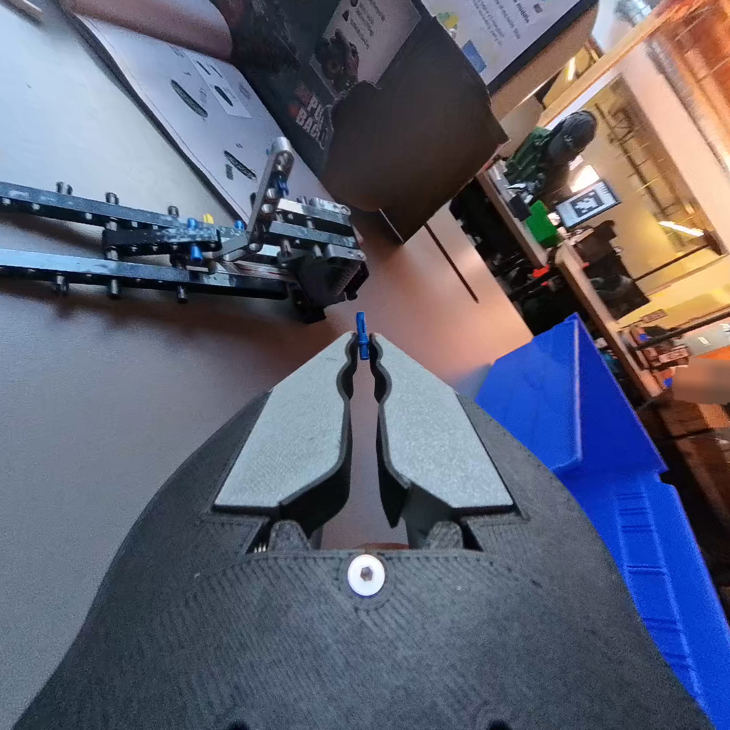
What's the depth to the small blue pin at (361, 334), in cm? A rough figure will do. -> Estimated at 14 centimeters.
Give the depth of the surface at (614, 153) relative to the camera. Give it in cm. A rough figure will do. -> It's roughly 475 centimeters from the lens.
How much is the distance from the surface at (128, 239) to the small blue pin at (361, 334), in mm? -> I'd say 109 millimeters.
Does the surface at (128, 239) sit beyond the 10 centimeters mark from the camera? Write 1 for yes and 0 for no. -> 1
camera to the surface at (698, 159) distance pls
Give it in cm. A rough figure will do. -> The depth is 451 centimeters.
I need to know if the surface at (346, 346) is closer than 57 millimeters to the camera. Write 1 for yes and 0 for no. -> 0
